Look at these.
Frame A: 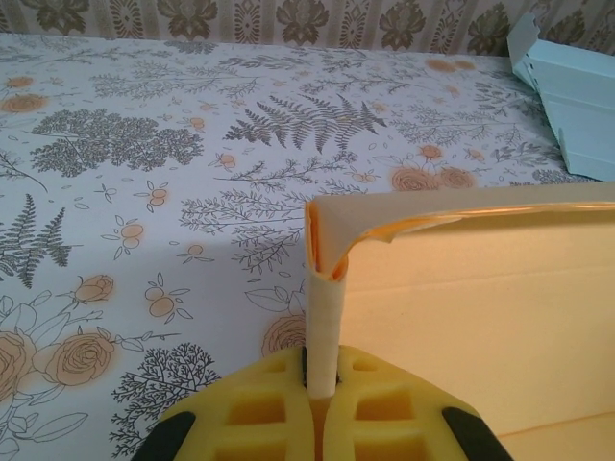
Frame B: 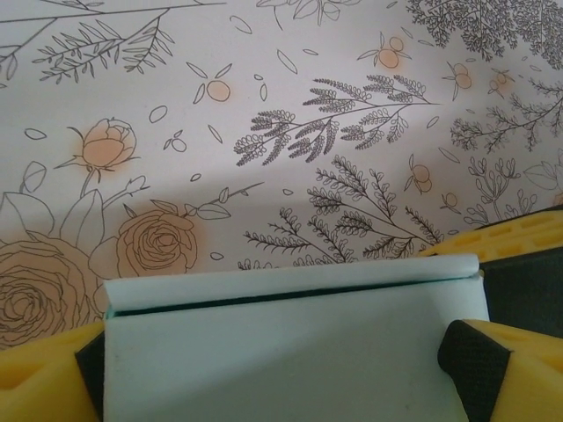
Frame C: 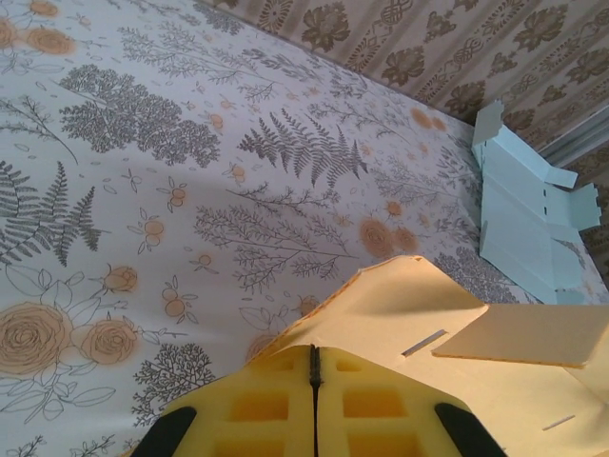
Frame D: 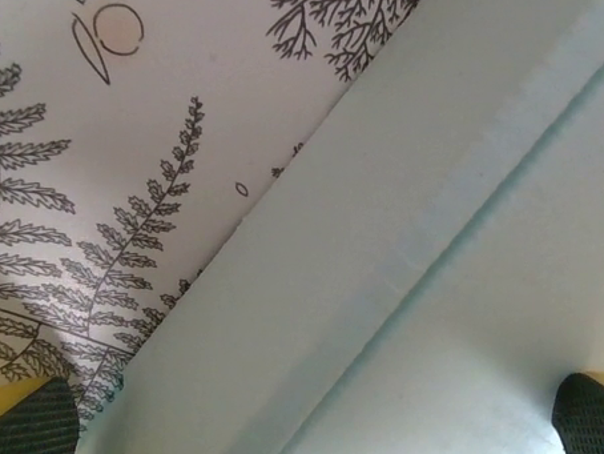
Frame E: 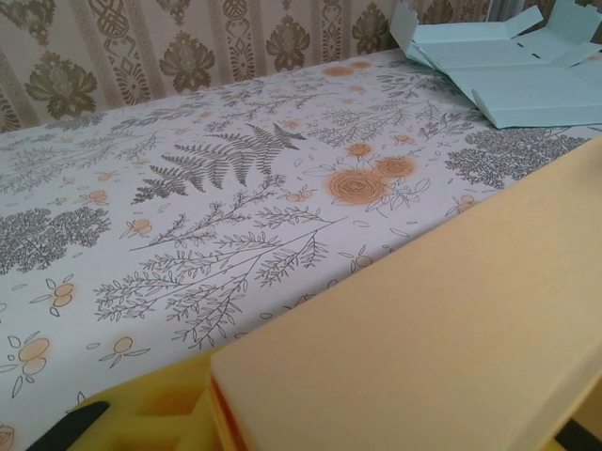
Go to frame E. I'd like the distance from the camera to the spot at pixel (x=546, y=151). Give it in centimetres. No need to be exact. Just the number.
30

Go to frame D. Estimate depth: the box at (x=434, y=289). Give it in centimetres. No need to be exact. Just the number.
7

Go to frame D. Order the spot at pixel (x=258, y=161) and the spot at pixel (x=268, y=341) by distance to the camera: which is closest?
spot at pixel (x=268, y=341)

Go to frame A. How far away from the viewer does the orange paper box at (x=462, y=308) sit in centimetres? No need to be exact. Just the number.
12

